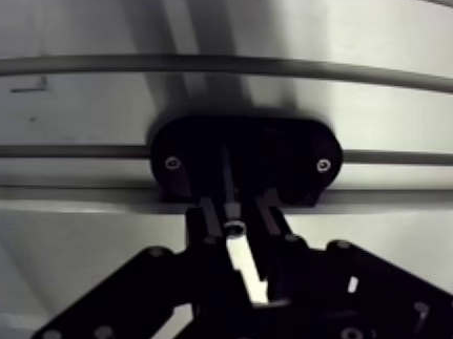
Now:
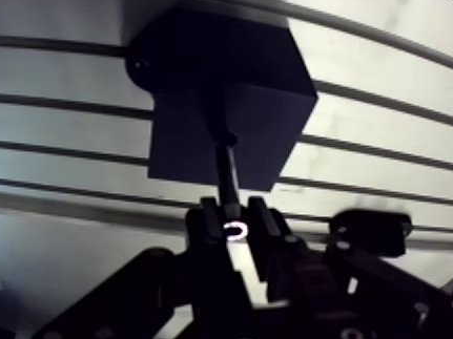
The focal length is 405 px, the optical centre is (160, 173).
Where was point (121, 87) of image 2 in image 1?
out of view
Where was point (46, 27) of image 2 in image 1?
out of view
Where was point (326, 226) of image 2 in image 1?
[150, 168]
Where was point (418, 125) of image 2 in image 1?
out of view
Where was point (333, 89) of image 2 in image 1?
out of view
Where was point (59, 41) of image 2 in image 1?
out of view
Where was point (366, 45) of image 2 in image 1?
out of view
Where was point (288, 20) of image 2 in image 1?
out of view
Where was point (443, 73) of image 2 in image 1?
out of view
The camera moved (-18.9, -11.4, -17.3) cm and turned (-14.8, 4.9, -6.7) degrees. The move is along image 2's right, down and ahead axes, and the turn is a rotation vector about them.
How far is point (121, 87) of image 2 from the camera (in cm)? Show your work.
Same point in image 1: out of view, so can't triangulate
Depth ~ 26.8 cm
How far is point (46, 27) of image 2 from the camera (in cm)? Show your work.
Same point in image 1: out of view, so can't triangulate
Depth ~ 23.3 cm
